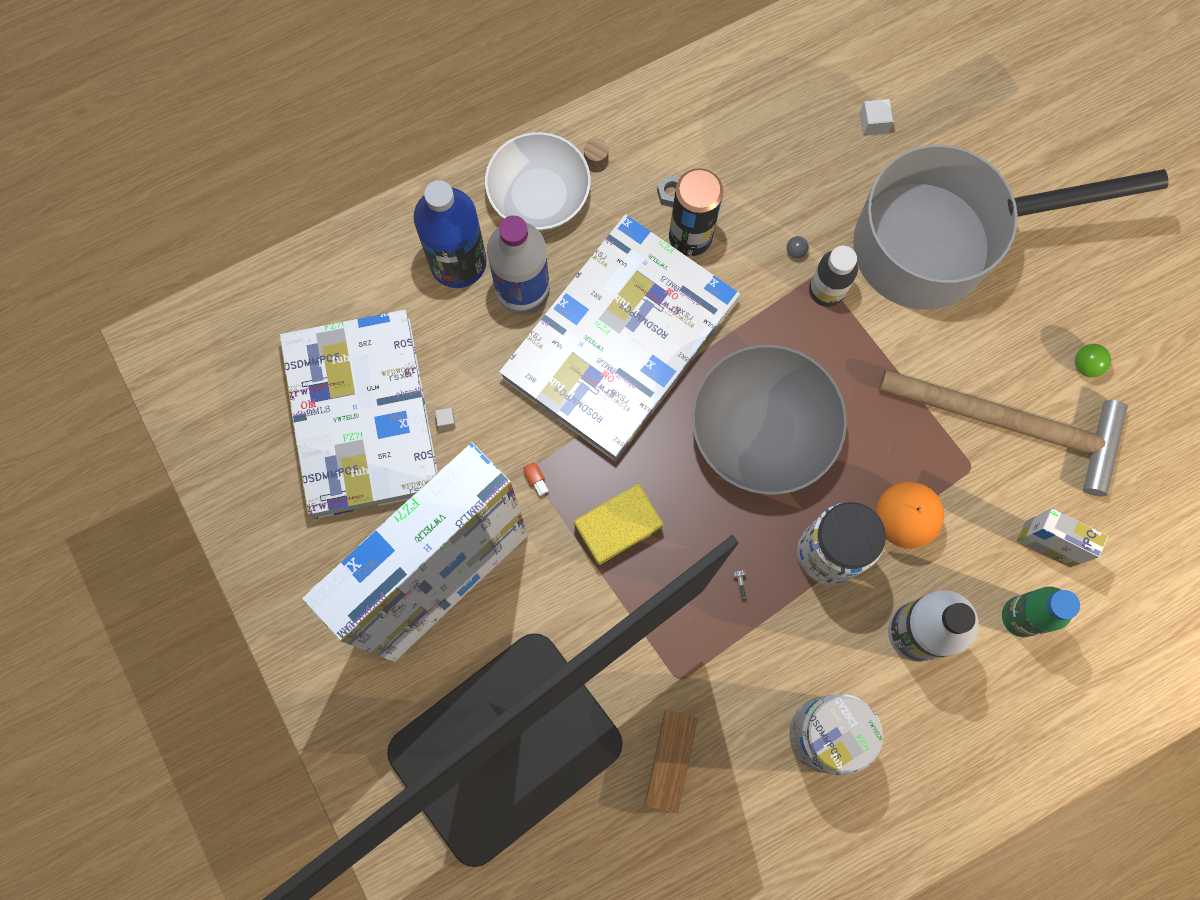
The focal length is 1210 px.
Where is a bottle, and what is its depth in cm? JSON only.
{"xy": [1040, 611], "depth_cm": 126.7}
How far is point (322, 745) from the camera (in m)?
1.332
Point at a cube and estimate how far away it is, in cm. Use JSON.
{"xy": [445, 418], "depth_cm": 139.9}
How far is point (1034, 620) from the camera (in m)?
1.278
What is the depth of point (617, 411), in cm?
139.3
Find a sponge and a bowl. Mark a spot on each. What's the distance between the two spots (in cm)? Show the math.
Sponge: at (618, 524), depth: about 135.9 cm
Bowl: at (538, 179), depth: about 148.5 cm
Gap across the image: about 42.6 cm
Depth gap = 148.5 - 135.9 = 12.6 cm
Total distance = sqrt(gap across the image^2 + depth gap^2) = sqrt(42.6^2 + 12.6^2) = 44.4 cm
